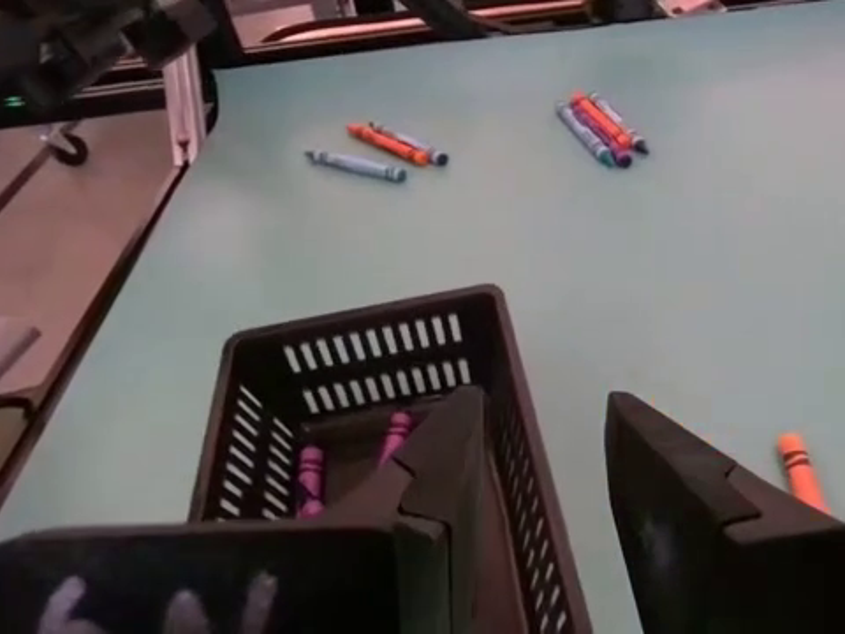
Prompt: To reach the orange crayon at <793, 448>, which is stationary, would the grey-blue crayon at <342, 161> move closer to the camera or farther from the camera?
Response: closer

Prompt: Judging by the photo, is the grey-blue crayon at <342, 161> more to the left or more to the right than the orange crayon at <793, 448>?
Response: left

Prompt: In the image, should the orange crayon at <793, 448> move up or down to reach the grey-blue crayon at <342, 161>?
Response: up

